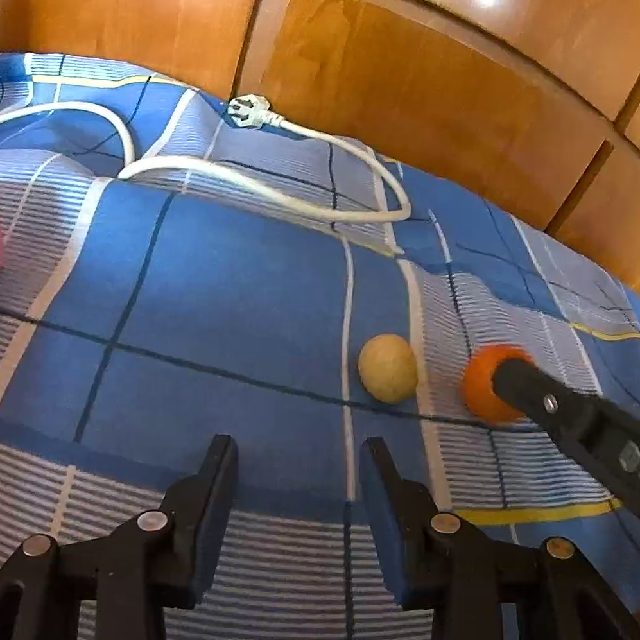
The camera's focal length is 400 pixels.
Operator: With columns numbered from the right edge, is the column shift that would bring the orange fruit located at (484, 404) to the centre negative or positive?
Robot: Positive
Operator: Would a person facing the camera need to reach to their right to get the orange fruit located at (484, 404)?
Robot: No
